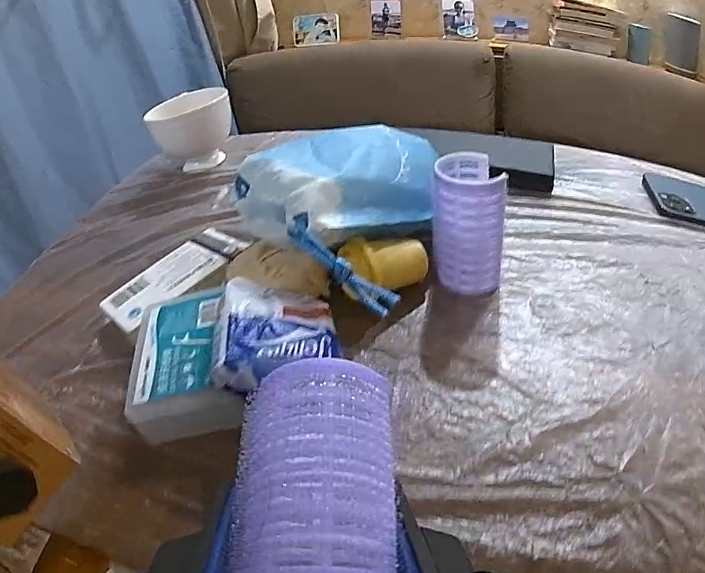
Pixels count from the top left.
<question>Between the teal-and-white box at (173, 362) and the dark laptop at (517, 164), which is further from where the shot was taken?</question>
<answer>the dark laptop</answer>
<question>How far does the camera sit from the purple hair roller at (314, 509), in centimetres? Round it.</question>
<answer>9 centimeters</answer>
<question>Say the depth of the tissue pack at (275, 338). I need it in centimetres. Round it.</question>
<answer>22 centimeters</answer>
